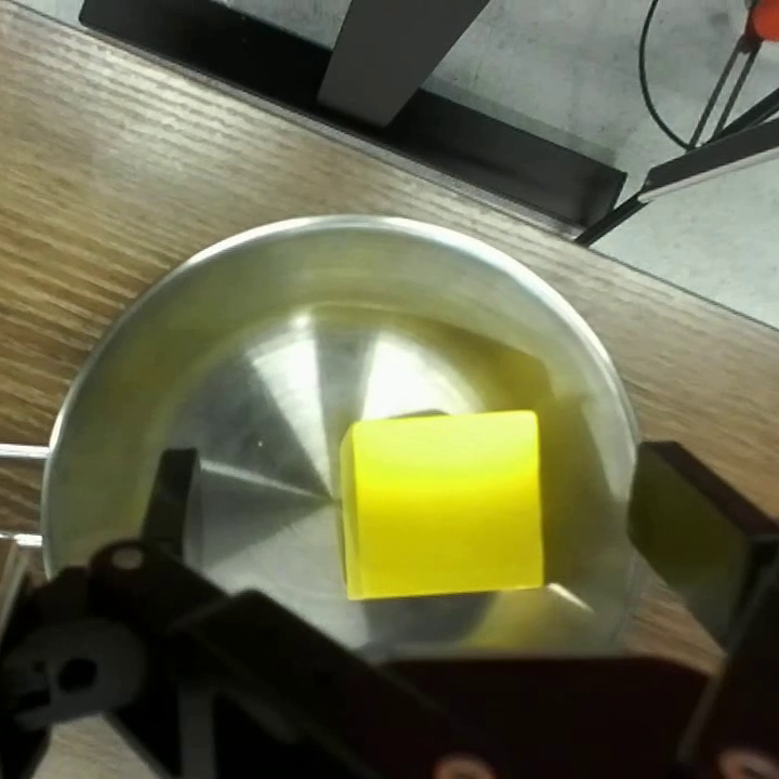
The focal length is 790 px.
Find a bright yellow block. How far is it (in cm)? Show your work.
Position in the image: (438, 472)
Endpoints: (435, 415), (445, 593)
Size in pixels = sqrt((445 - 435)^2 + (593 - 415)^2) = 178 px
Actual size: about 3.9 cm
Depth = focal length * actual size / size in pixels = 790 * 3.9 / 178 = 17.3 cm
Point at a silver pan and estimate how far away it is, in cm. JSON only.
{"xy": [338, 320], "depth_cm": 18.8}
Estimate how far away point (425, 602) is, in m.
0.198
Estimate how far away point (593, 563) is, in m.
0.194
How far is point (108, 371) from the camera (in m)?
0.179
